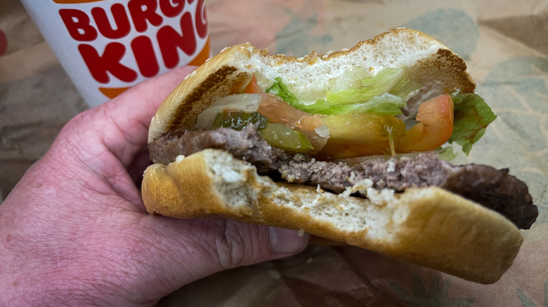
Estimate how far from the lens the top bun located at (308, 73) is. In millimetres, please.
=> 174 millimeters
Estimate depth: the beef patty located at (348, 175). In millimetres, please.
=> 143 millimeters
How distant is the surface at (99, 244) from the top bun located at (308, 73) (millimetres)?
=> 94 millimeters
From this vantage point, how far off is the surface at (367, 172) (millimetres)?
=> 142 millimeters
